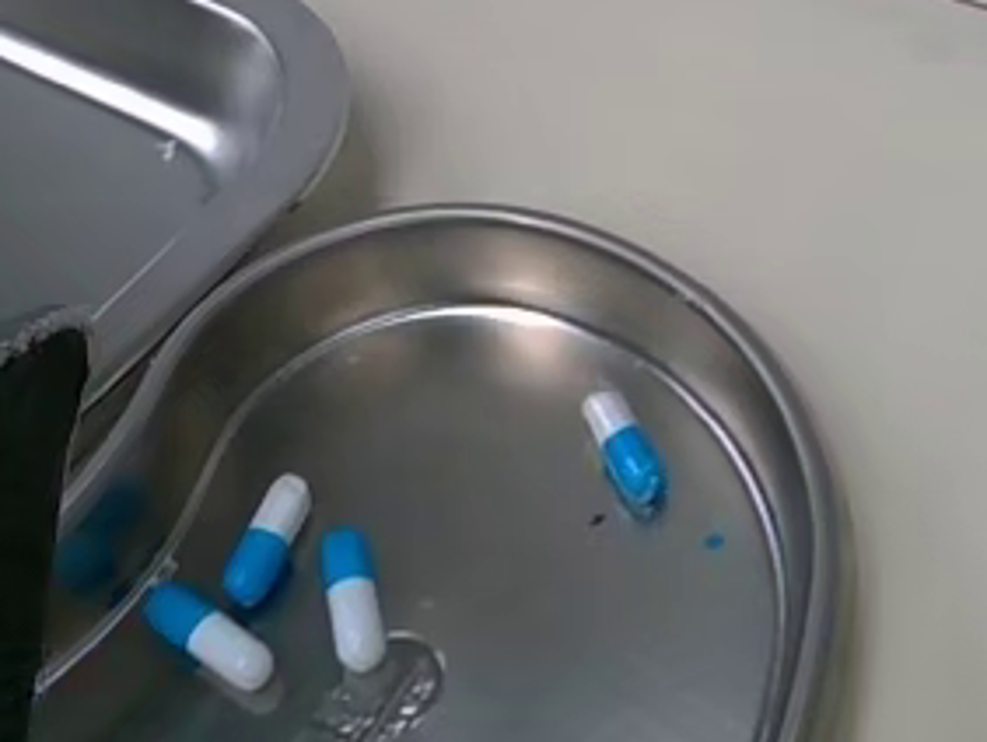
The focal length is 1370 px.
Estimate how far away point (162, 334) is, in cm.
22.1
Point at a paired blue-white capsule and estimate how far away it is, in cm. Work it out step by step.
Pixel: (631, 463)
Edge pixels: (596, 392), (653, 508)
Size in the image = √((653 - 596)² + (508 - 392)²) = 129 px
Actual size ≈ 2.1 cm
Depth = focal length · actual size / size in the image = 1370 · 2.1 / 129 = 22.3 cm
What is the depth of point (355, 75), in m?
0.284
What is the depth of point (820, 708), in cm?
17.0
